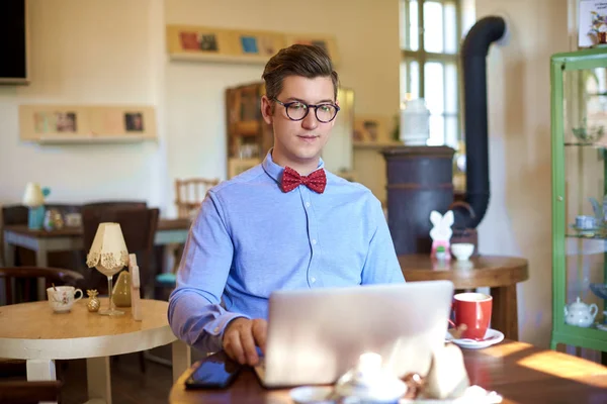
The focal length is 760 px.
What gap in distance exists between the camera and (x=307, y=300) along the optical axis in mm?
1203

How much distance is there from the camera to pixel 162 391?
167 inches

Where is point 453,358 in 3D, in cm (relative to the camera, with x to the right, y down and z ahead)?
(25, 26, 125)

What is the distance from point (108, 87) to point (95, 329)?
208 inches

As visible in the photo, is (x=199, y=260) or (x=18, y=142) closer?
(x=199, y=260)

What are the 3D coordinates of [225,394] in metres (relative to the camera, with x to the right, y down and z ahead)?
(-0.14, 0.33, 1.31)

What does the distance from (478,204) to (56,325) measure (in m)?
2.42

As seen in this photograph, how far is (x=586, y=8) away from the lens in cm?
358

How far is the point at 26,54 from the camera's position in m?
6.75

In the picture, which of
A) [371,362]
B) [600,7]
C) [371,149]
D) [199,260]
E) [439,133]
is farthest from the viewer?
[439,133]

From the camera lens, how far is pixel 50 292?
2830mm

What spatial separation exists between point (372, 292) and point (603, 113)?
2766mm

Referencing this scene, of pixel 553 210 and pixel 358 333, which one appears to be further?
pixel 553 210

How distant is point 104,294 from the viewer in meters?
4.76

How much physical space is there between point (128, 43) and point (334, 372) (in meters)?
6.74

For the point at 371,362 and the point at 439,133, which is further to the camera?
the point at 439,133

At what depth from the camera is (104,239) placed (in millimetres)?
2861

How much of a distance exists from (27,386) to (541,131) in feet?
11.0

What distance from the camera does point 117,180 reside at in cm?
748

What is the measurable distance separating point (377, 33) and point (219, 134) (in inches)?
87.9

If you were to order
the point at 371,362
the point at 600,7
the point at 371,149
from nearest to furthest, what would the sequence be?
the point at 371,362
the point at 600,7
the point at 371,149

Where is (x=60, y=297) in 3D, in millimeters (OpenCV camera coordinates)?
(-909, 357, 2834)

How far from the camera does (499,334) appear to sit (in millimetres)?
1722
